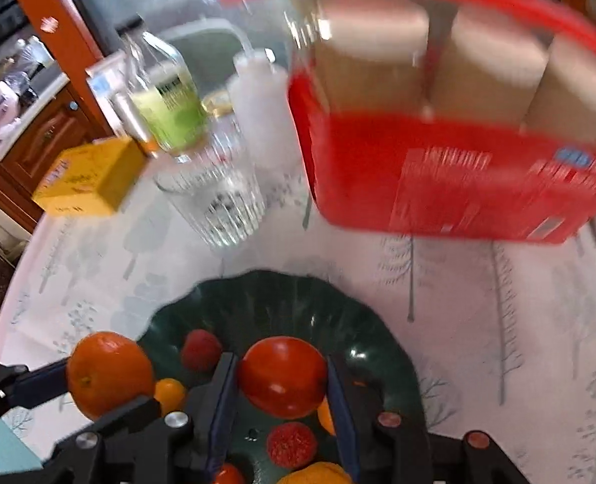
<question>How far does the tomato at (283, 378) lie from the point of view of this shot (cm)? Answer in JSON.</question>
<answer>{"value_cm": 10.0}</answer>
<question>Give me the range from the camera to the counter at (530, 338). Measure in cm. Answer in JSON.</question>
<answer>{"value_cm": 19.8}</answer>
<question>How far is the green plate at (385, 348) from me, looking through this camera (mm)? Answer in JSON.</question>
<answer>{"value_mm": 195}</answer>
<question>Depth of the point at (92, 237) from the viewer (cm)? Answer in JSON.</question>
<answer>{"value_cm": 32.8}</answer>
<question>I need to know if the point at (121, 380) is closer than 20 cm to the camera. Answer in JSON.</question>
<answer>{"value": true}</answer>
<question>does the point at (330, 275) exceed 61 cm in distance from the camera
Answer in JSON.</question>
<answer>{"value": false}</answer>
